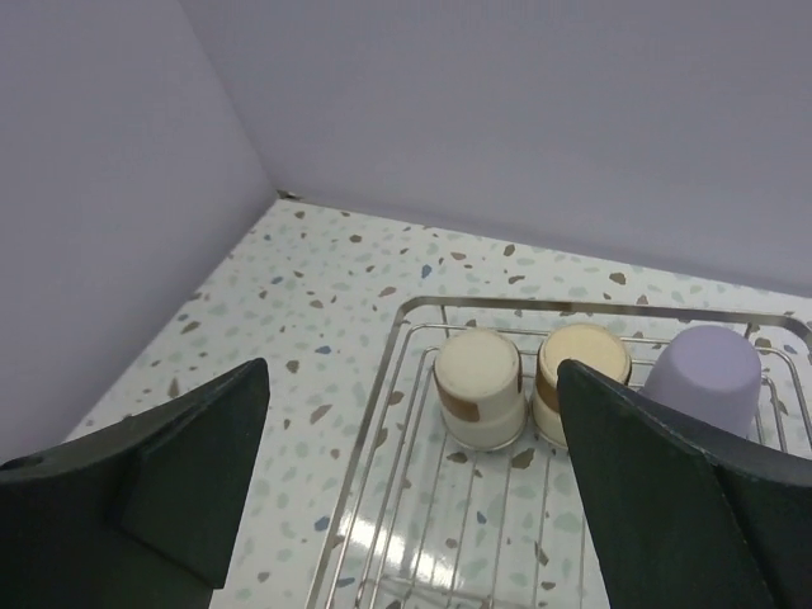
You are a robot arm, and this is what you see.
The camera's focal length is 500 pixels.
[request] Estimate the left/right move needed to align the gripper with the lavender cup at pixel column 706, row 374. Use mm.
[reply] Best guess: 185 millimeters right.
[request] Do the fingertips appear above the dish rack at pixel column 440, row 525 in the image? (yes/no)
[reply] Yes.
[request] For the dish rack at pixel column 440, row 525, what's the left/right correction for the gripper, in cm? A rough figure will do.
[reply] 2 centimeters right, approximately.
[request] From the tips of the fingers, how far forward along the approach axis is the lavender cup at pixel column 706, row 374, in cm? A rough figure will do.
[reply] About 9 centimeters along the axis.
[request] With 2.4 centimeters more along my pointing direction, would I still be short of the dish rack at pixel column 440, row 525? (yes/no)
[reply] Yes.
